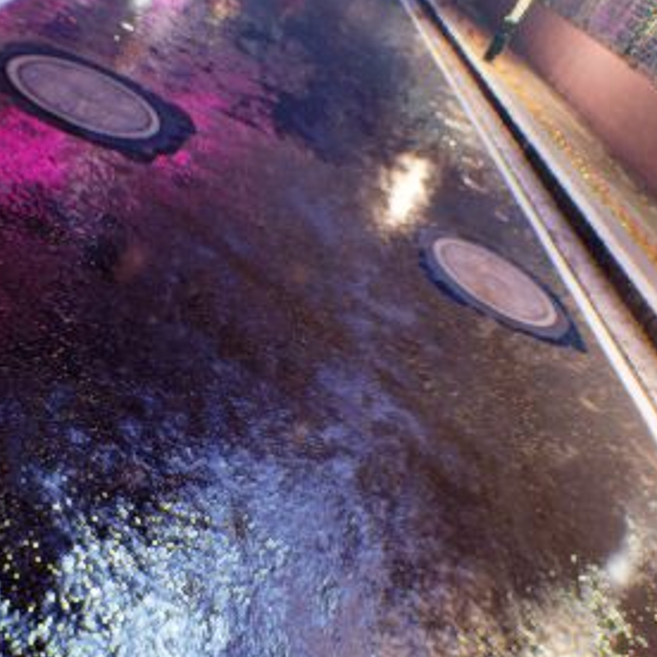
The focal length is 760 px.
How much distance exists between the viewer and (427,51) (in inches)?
532

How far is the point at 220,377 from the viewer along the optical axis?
330 centimetres

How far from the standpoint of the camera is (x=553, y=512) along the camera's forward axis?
3800 millimetres

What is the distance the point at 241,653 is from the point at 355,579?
618 mm

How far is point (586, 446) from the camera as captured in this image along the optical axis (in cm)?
455

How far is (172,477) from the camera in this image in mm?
2686

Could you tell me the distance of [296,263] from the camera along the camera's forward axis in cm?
458

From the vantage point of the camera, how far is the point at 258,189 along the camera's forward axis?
204 inches

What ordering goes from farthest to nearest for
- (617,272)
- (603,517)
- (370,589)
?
1. (617,272)
2. (603,517)
3. (370,589)

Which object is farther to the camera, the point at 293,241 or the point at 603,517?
the point at 293,241

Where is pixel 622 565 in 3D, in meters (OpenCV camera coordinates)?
(1.35, 1.12, 3.74)

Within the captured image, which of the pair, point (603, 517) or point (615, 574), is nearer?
point (615, 574)

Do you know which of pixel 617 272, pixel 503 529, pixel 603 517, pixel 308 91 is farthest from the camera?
pixel 308 91

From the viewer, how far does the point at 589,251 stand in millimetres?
7789

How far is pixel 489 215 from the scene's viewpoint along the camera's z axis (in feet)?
24.1

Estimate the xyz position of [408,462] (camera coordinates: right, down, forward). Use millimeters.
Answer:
(341, 617, 3515)

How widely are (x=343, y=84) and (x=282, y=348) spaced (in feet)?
18.9

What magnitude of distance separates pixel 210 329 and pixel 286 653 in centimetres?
163

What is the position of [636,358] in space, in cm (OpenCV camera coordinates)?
(228, 24, 612)

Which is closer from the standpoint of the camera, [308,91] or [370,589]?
[370,589]

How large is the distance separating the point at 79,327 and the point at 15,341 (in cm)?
32

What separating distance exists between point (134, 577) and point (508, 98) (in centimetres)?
1103

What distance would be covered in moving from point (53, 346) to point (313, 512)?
3.97 ft
